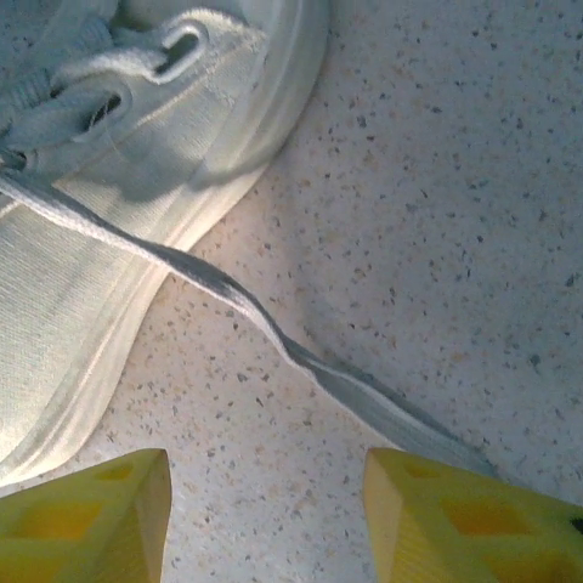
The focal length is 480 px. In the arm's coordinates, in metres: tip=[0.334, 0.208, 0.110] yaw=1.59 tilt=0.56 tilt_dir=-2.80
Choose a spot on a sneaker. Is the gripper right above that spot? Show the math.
Sneaker: at (51, 205)
Where the gripper would land: (312, 400)
Offset right in the image ~ -0.064 m
Offset up in the image ~ 0.063 m
Image right, in the arm's axes = (cos(yaw), sin(yaw)) = (cos(1.59), sin(1.59)) = (-0.019, 1.000)
Image up, in the arm's axes = (-sin(yaw), cos(yaw)) = (-1.000, -0.019)
Move = offset right * image right + offset up * image up = -0.064 * (-0.019, 1.000) + 0.063 * (-1.000, -0.019) = (-0.062, -0.065) m
Goal = tip + move = (0.334, 0.208) + (-0.062, -0.065) = (0.272, 0.143) m
Distance to move = sqrt((-0.062)**2 + (-0.065)**2) = 0.090 m
Lined up (within 0.02 m)? 0.090 >= 0.02, so no
